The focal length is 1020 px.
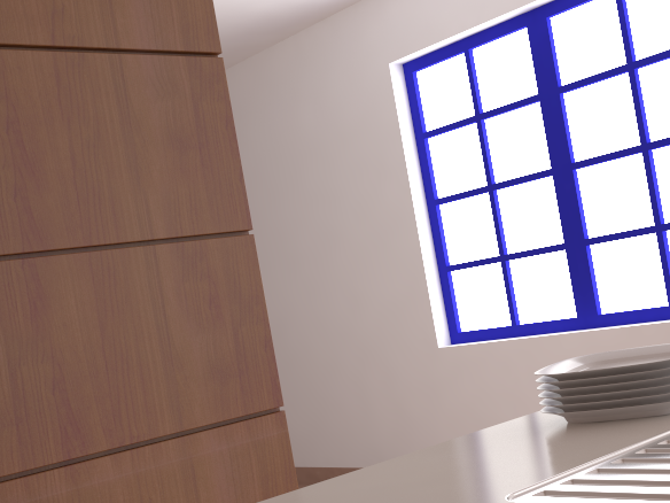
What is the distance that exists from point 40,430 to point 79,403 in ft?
0.30

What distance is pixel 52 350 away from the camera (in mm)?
1948

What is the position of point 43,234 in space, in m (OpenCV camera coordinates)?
(-0.56, -0.03, 1.97)

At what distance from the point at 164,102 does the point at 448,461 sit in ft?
4.07

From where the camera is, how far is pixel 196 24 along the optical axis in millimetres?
2277

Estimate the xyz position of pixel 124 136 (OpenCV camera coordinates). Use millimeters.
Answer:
(-430, -235, 2120)

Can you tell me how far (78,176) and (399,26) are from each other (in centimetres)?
323

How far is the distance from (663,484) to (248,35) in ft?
15.8

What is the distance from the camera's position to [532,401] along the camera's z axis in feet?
15.1

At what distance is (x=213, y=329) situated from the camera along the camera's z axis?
2183mm

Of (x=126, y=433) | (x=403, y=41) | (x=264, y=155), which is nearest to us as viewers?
(x=126, y=433)

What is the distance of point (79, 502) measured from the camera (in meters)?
1.93

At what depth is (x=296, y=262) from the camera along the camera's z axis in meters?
5.82

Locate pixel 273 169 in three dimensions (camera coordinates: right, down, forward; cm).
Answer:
(-35, -47, 589)

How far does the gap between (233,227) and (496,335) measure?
9.26 ft

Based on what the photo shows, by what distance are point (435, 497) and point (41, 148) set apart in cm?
127

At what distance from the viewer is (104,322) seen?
203 centimetres

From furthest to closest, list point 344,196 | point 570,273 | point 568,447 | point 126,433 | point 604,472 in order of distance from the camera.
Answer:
point 344,196
point 570,273
point 126,433
point 568,447
point 604,472

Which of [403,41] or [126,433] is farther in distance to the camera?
[403,41]

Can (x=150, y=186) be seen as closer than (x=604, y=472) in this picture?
No

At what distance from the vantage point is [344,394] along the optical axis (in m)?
5.61

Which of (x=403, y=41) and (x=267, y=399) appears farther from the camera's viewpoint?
(x=403, y=41)

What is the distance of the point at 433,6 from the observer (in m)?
4.84
